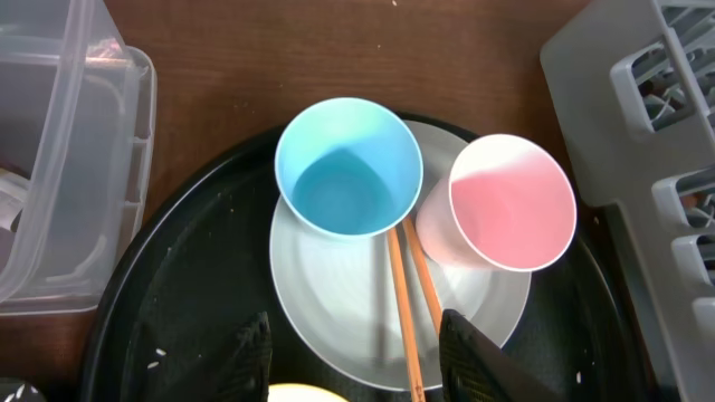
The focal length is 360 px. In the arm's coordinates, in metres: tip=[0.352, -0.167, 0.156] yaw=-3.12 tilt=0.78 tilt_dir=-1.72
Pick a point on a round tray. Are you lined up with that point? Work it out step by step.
Round tray: pixel (190, 284)
Where the gripper would land, going straight down: (318, 323)
Gap right in the image ≈ -0.086 m
Gap up in the image ≈ 0.024 m
Image right, in the arm's axes = (cos(yaw), sin(yaw)) = (cos(-3.12), sin(-3.12)) = (-1.000, -0.022)
Image up, in the arm's axes = (-sin(yaw), cos(yaw)) = (0.022, -1.000)
Move = gap right × image right + gap up × image up = -0.086 × (-1.000, -0.022) + 0.024 × (0.022, -1.000) = (0.087, -0.022) m
Goal = tip + move = (0.352, -0.167) + (0.087, -0.022) = (0.439, -0.189) m
Length of the move = √(0.087² + (-0.022)²) = 0.090 m
Lined up (within 0.02 m)? 0.090 ≥ 0.02, so no
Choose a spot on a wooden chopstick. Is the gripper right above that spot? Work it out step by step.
Wooden chopstick: pixel (393, 243)
Where the gripper would land, going straight down: (318, 323)
Gap right in the image ≈ 0.049 m
Gap up in the image ≈ 0.053 m
Image right, in the arm's axes = (cos(yaw), sin(yaw)) = (cos(-3.12), sin(-3.12)) = (-1.000, -0.022)
Image up, in the arm's axes = (-sin(yaw), cos(yaw)) = (0.022, -1.000)
Move = gap right × image right + gap up × image up = 0.049 × (-1.000, -0.022) + 0.053 × (0.022, -1.000) = (-0.048, -0.054) m
Goal = tip + move = (0.352, -0.167) + (-0.048, -0.054) = (0.304, -0.221) m
Length of the move = √((-0.048)² + (-0.054)²) = 0.072 m
Lined up (within 0.02 m)? 0.072 ≥ 0.02, so no
